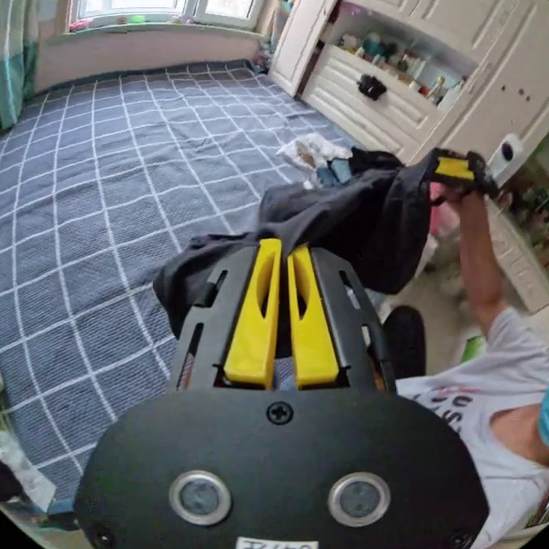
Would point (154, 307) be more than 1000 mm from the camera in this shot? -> no
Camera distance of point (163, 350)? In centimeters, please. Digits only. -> 49.3
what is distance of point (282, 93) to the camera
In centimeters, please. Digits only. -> 136.7
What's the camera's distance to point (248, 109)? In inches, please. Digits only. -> 45.0
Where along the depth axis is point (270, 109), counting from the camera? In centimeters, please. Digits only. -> 121.9
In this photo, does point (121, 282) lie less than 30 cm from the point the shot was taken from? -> no
